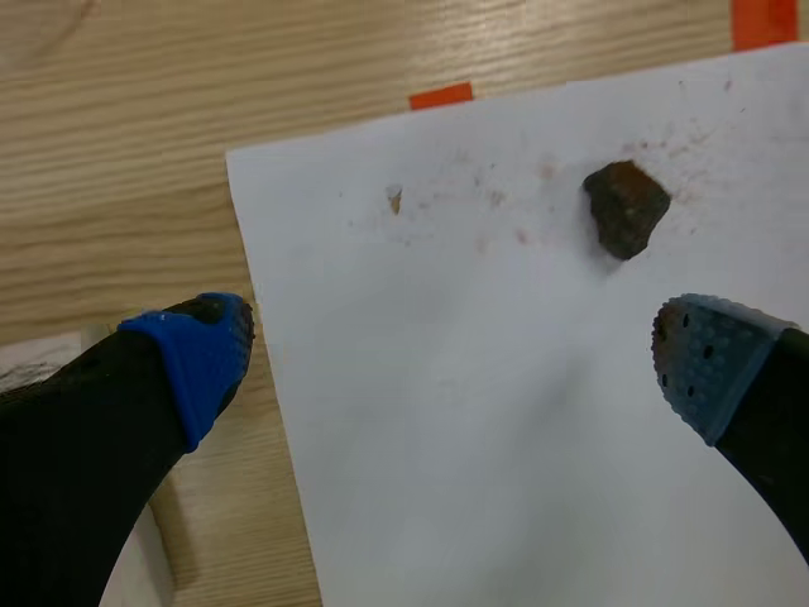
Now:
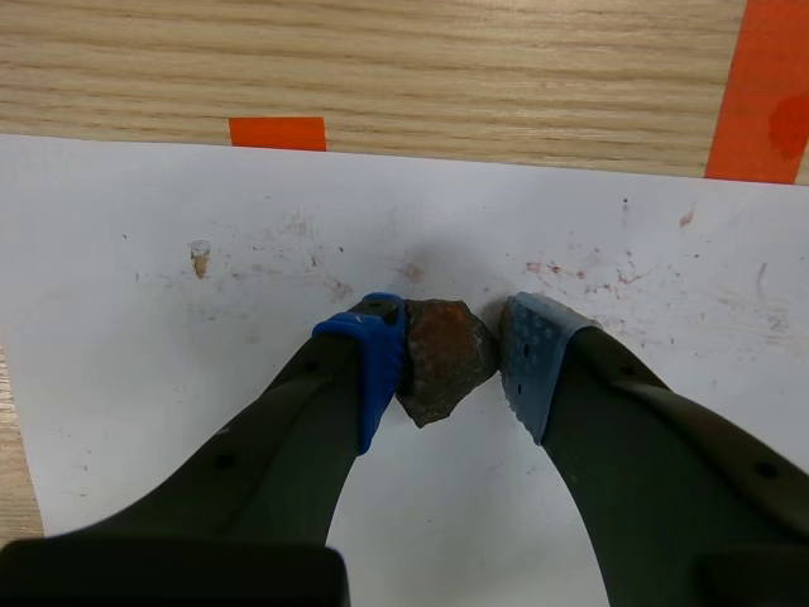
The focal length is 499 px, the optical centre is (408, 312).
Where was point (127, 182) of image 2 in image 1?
[339, 155]
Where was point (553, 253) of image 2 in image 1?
[643, 135]
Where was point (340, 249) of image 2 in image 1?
[492, 167]
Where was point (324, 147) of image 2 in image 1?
[469, 99]
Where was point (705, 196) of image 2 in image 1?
[739, 67]
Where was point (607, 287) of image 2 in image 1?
[689, 150]
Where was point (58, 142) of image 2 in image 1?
[292, 139]
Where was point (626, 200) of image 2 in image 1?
[684, 84]
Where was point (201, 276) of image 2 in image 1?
[397, 212]
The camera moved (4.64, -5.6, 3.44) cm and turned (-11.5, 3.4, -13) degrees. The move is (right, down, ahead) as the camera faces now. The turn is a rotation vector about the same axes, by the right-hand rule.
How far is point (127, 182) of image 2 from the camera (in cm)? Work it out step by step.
In image 1: (339, 155)
Lens distortion: small
Without the rotation = (339, 155) rotated by (11.5, -3.4, 13) degrees = (354, 18)
Parallax in x = 354 - 127 = 227 px
Pixels from centre = 354 - 408 = -54 px
Depth = (focal length × move right - pixels from centre × move ahead) / parallax = (499 × 4.64 - (-54) × 3.44) / 227 = (2315.36 - (-185.76)) / 227 = 2501.12 / 227 = 11.0 cm
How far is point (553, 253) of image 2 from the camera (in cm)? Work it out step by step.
In image 1: (643, 135)
Lens distortion: small
Without the rotation = (643, 135) rotated by (11.5, -3.4, 13) degrees = (673, 80)
Parallax in y = 80 - 253 = -173 px
Pixels from centre = 80 - 312 = -232 px
Depth = (focal length × move down - pixels from centre × move ahead) / parallax = (499 × (-5.6) - (-232) × 3.44) / (-173) = (-2794.4 - (-798.08)) / (-173) = -1996.32 / (-173) = 11.5 cm
